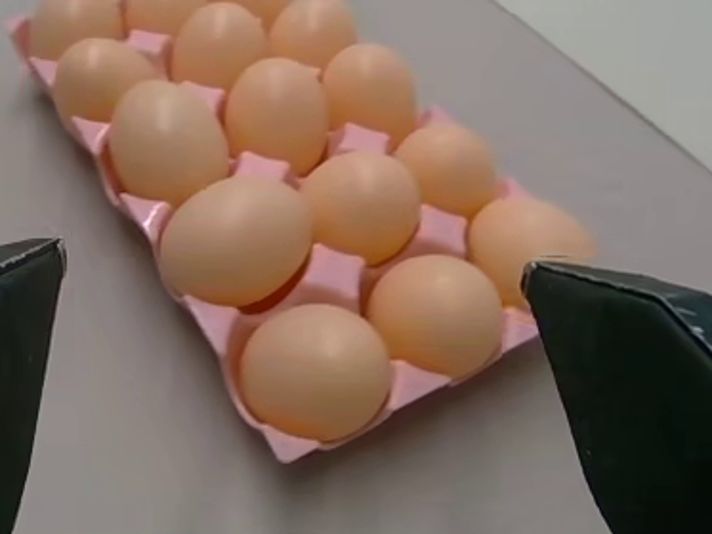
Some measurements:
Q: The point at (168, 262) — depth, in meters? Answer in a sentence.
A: The distance between the lens and the point at (168, 262) is 0.225 m.
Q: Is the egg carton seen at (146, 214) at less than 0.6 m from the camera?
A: yes
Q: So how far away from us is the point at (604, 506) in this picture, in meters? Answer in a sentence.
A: The camera is separated from the point at (604, 506) by 0.091 m.
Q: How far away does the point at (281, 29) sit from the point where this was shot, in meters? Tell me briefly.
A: The point at (281, 29) sits 0.321 m from the camera.
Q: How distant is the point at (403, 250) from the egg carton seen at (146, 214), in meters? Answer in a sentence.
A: As the crow flies, the egg carton seen at (146, 214) to the point at (403, 250) is 0.086 m.
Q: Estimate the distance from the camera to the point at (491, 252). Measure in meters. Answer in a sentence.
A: From the viewpoint of this photo, the point at (491, 252) is 0.258 m away.
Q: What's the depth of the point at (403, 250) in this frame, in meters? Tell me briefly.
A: The point at (403, 250) is at a depth of 0.258 m.
